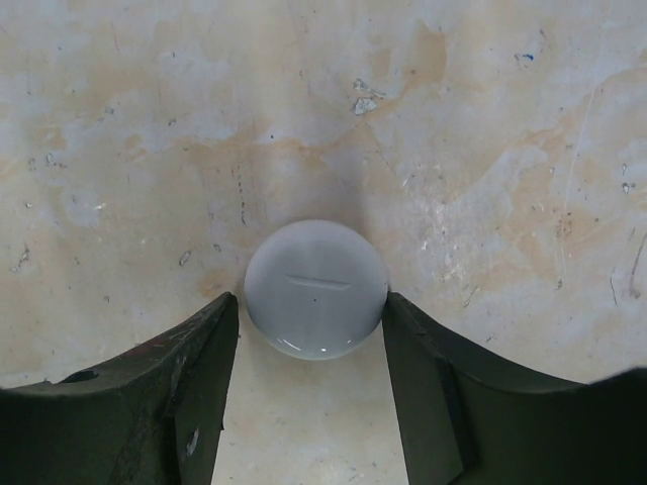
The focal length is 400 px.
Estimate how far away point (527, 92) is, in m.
0.138
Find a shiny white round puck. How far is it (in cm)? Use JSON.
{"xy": [315, 278], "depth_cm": 13.4}
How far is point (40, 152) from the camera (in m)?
0.140
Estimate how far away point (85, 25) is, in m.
0.132
